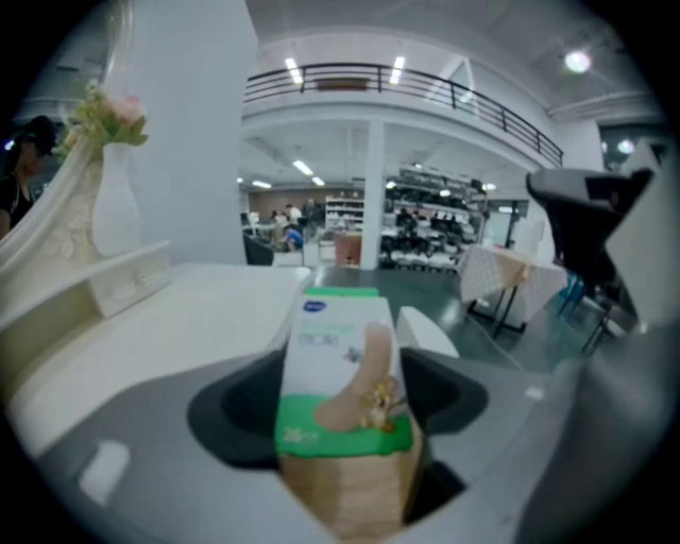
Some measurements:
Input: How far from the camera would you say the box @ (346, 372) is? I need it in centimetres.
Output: 7.6
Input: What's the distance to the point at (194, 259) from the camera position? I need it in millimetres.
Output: 428
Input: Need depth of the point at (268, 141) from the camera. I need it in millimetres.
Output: 2576
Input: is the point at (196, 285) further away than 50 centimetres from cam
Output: No
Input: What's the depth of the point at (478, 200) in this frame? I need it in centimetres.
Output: 211.1
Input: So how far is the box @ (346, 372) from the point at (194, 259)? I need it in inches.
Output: 24.0
